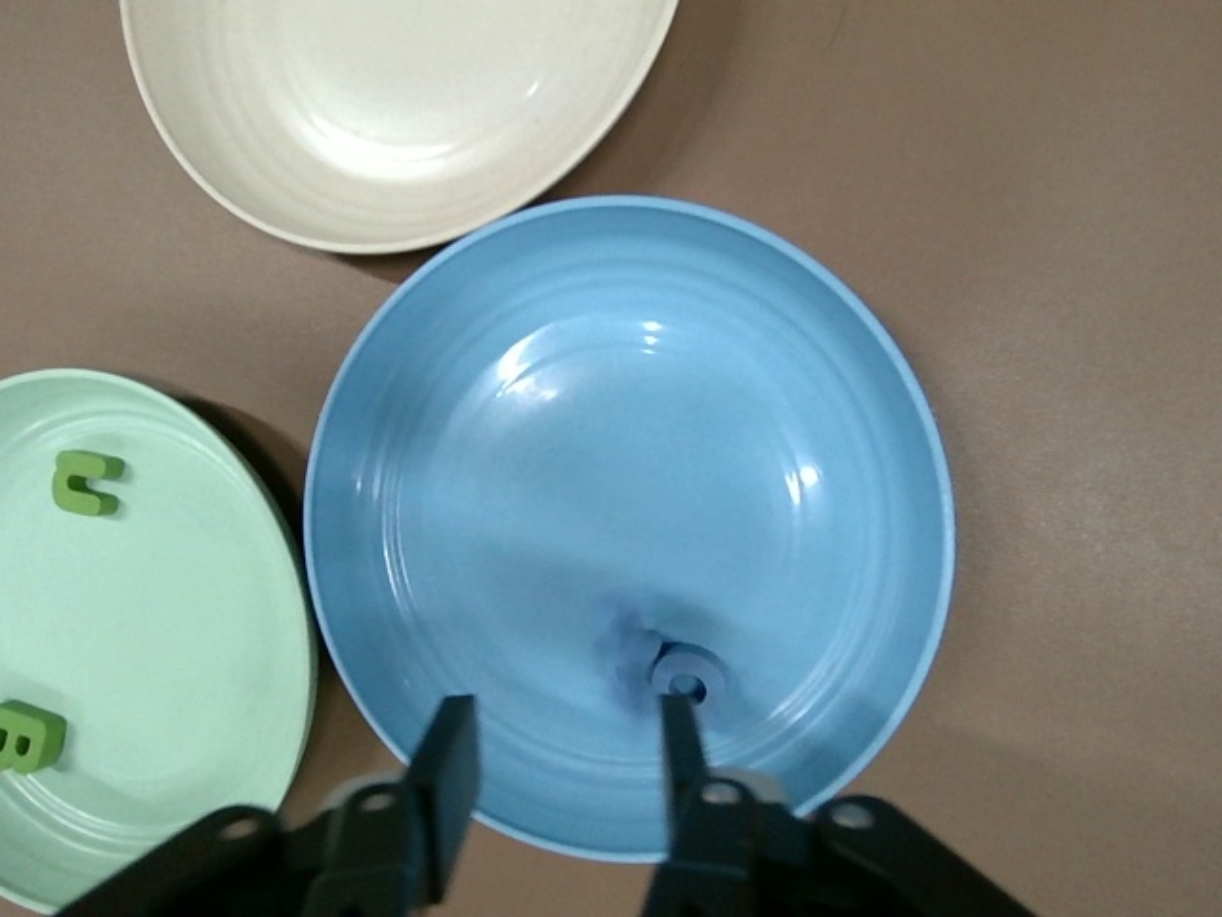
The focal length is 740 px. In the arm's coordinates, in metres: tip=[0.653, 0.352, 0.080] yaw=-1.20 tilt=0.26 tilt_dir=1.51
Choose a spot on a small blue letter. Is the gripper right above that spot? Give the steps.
Small blue letter: at (684, 673)
Spot straight below the gripper: (634, 647)
Gap right in the image ≈ 0.016 m
Gap up in the image ≈ -0.006 m
Image right, in the arm's axes = (cos(yaw), sin(yaw)) = (cos(-1.20), sin(-1.20)) = (0.362, -0.932)
Image up, in the arm's axes = (-sin(yaw), cos(yaw)) = (0.932, 0.362)
Move = gap right × image right + gap up × image up = 0.016 × (0.362, -0.932) + (-0.006) × (0.932, 0.362) = (0.000, -0.017) m
Goal = tip + move = (0.653, 0.352) + (0.000, -0.017) = (0.653, 0.335) m
Length of the move = √(0.000² + (-0.017)²) = 0.017 m
Lined up (within 0.02 m)? 0.017 < 0.02, so yes
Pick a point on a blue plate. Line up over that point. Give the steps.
Blue plate: at (802, 383)
Spot straight below the gripper: (634, 647)
Gap right in the image ≈ 0.053 m
Gap up in the image ≈ 0.081 m
Image right, in the arm's axes = (cos(yaw), sin(yaw)) = (cos(-1.20), sin(-1.20)) = (0.362, -0.932)
Image up, in the arm's axes = (-sin(yaw), cos(yaw)) = (0.932, 0.362)
Move = gap right × image right + gap up × image up = 0.053 × (0.362, -0.932) + 0.081 × (0.932, 0.362) = (0.095, -0.020) m
Goal = tip + move = (0.653, 0.352) + (0.095, -0.020) = (0.748, 0.332) m
Length of the move = √(0.095² + (-0.020)²) = 0.097 m
Already lined up (within 0.02 m)? 0.097 ≥ 0.02, so no
